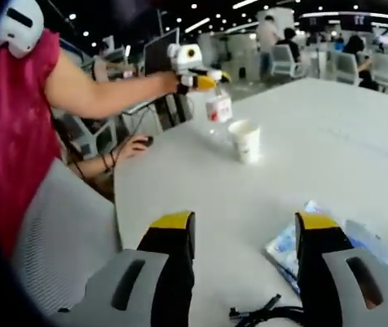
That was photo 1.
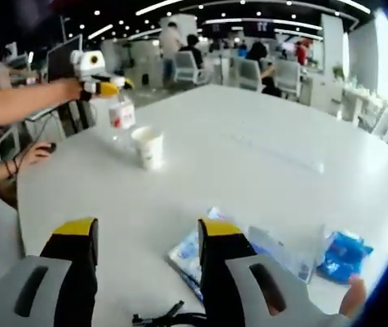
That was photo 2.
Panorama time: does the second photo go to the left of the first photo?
no
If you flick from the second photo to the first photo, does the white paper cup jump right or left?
right
